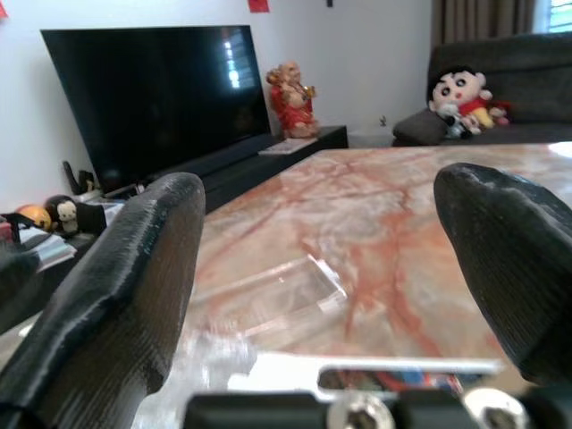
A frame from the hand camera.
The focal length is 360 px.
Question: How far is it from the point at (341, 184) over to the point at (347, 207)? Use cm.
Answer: I get 12.1 centimetres.

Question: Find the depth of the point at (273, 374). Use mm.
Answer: I'd say 266 millimetres.

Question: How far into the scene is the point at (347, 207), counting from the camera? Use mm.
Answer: 620 millimetres or so.

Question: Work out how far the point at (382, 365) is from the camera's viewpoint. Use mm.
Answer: Maybe 270 millimetres.

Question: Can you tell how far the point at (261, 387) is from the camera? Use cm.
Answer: Roughly 25.2 centimetres.

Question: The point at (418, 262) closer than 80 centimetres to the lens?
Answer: Yes.

